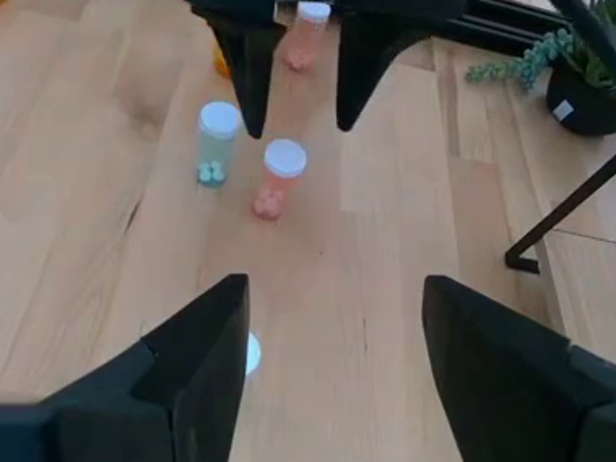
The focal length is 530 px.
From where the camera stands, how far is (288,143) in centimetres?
33.8

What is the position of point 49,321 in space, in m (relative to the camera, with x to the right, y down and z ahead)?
(-0.151, 0.052, 0.301)

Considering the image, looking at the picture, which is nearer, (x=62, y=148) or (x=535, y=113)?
(x=62, y=148)

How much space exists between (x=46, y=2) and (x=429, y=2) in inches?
14.09

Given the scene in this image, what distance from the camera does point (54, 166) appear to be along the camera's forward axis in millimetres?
356

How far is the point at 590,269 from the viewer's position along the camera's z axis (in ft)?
1.211

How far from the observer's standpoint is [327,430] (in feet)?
1.019

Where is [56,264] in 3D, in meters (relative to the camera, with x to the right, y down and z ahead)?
(-0.156, 0.021, 0.319)

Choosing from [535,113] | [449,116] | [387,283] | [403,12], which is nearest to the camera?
[403,12]

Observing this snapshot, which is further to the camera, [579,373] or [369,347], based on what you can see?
[369,347]

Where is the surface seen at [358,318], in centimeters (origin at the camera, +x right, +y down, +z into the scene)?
(3.3, 5.8, 35.5)

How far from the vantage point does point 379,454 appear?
311mm

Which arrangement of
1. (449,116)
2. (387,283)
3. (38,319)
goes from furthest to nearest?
(449,116) → (387,283) → (38,319)

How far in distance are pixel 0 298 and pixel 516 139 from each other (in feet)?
1.443

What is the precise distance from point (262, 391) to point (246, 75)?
0.182m

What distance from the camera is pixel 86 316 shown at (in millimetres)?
308

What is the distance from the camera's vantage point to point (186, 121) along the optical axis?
1.335 feet

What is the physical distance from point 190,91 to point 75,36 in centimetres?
10.9

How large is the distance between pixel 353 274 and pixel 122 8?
313 millimetres

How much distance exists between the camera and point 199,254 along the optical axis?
0.349 metres

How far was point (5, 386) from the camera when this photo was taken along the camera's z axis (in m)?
0.278

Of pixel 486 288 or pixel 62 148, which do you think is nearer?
pixel 62 148

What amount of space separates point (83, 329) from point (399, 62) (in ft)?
1.235
